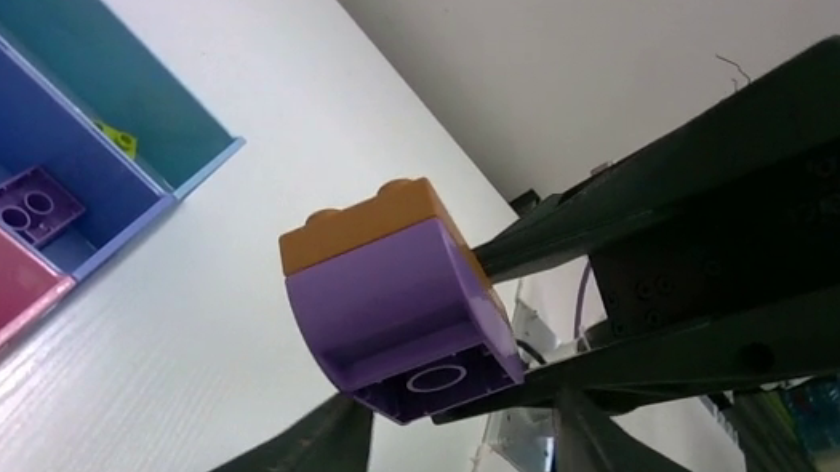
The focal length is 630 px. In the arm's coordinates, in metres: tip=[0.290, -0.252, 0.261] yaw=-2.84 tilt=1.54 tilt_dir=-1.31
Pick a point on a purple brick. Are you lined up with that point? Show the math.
Purple brick: at (31, 202)
Where the gripper would land if lowered straight down: (459, 400)
Gap right in the image ≈ -0.094 m
Gap up in the image ≈ 0.174 m
Image right, in the arm's axes = (cos(yaw), sin(yaw)) = (cos(-2.84), sin(-2.84)) = (-0.955, -0.297)
Image up, in the arm's axes = (-sin(yaw), cos(yaw)) = (0.297, -0.955)
Move = gap right · image right + gap up · image up = -0.094 · (-0.955, -0.297) + 0.174 · (0.297, -0.955) = (0.141, -0.138) m
Target = tip + move = (0.290, -0.252) + (0.141, -0.138) = (0.431, -0.390) m
Distance to move = √(0.141² + (-0.138)²) = 0.197 m
Lined up (within 0.02 m)? 0.197 ≥ 0.02, so no
